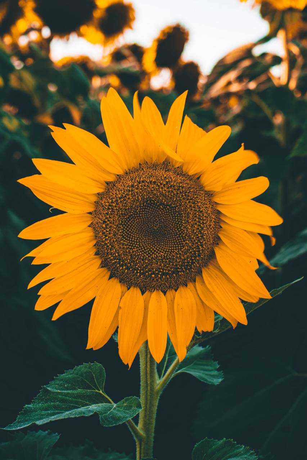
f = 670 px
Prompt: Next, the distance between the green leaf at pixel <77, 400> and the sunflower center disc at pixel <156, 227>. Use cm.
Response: roughly 15.6 centimeters

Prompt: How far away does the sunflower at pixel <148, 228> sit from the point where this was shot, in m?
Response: 0.576 meters.

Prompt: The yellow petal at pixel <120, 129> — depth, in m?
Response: 0.542 meters from the camera.

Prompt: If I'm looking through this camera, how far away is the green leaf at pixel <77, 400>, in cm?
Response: Its depth is about 53.0 centimeters.

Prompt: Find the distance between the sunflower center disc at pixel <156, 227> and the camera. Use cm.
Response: That's 56.9 centimeters.

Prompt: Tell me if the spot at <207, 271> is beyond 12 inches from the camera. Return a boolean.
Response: True

